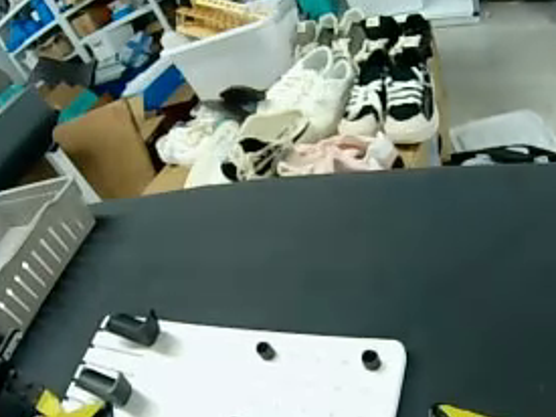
how far past the spot at pixel (312, 290) is the spot at pixel (304, 37), depth-wise
(in mm) Number only.

877

Is the spot at pixel (284, 278) more remote from the camera than the spot at pixel (29, 152)? Reply YES or NO.

NO

please estimate depth for the spot at pixel (504, 171)
(in mm) Number only.

359

i need the depth for the spot at pixel (298, 21)
(in mm) Number only.

1276

What distance is the spot at pixel (405, 391) from the camera at? (in mm) Number only.

251

Please determine how far apart the spot at pixel (504, 171) and the spot at pixel (304, 37) are. (in mm) Number only.

997

